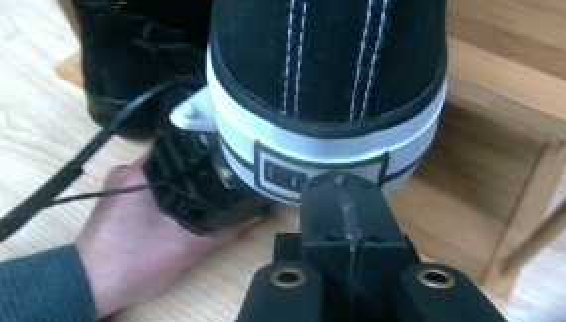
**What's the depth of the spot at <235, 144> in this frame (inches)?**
5.9in.

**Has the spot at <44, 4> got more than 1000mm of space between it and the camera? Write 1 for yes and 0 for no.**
0

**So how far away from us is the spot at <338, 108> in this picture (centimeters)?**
13.2cm.

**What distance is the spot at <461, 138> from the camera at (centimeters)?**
37.7cm.

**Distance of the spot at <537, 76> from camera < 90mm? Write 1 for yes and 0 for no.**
0

